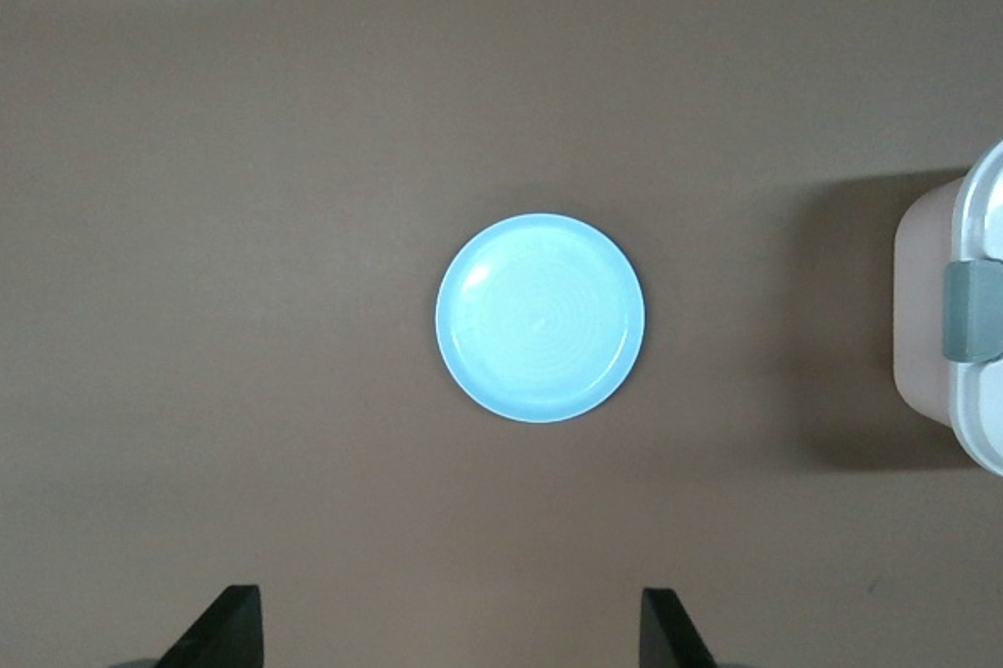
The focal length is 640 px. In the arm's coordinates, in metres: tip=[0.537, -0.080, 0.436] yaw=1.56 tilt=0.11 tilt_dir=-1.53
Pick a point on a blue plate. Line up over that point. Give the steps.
Blue plate: at (539, 320)
Where the gripper would land: (531, 404)
Offset right in the picture ≈ 0.009 m
Offset up in the picture ≈ 0.077 m
Picture right, in the arm's axes = (cos(yaw), sin(yaw)) = (cos(1.56), sin(1.56)) = (0.011, 1.000)
Picture up, in the arm's axes = (-sin(yaw), cos(yaw)) = (-1.000, 0.011)
Move = offset right × picture right + offset up × picture up = 0.009 × (0.011, 1.000) + 0.077 × (-1.000, 0.011) = (-0.077, 0.010) m
New position = tip + move = (0.537, -0.080) + (-0.077, 0.010) = (0.460, -0.070) m
Distance to move = √((-0.077)² + 0.010²) = 0.078 m
Lined up to begin with (within 0.02 m)? 0.078 ≥ 0.02, so no
